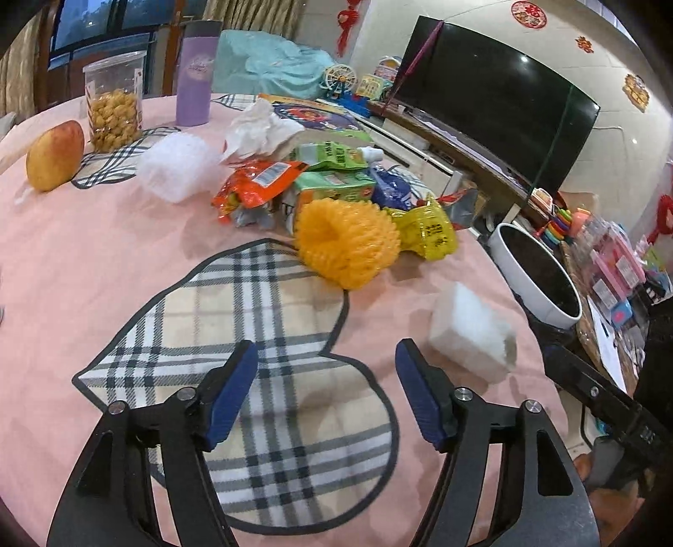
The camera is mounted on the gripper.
In this image, which is closer: the plaid mat at [269, 370] or the green carton at [335, 187]? Answer in a sentence.
Answer:
Comparing the plaid mat at [269, 370] with the green carton at [335, 187], the nearer to the camera is the plaid mat.
From this vantage point, how far off is the purple tumbler at [196, 76]? Answer in a sentence.
Answer:
The distance from the camera to the purple tumbler at [196, 76] comes out to 280 millimeters.
Let me check the distance from the plaid mat at [269, 370] to the yellow wrapper at [429, 229]. Answer in a sentence.
Answer:
The yellow wrapper at [429, 229] lies at a distance from the plaid mat at [269, 370] of about 173 millimeters.
how far away is the TV at [496, 105] from the camera in this shot
Tell me briefly.
Answer:
The TV at [496, 105] sits 953 millimeters from the camera.
depth check: the spot at pixel [398, 204] vs the yellow wrapper at [429, 229], which is farther
Answer in a sentence.
Answer:
Between the spot at pixel [398, 204] and the yellow wrapper at [429, 229], the one lying at greater depth is the spot at pixel [398, 204].
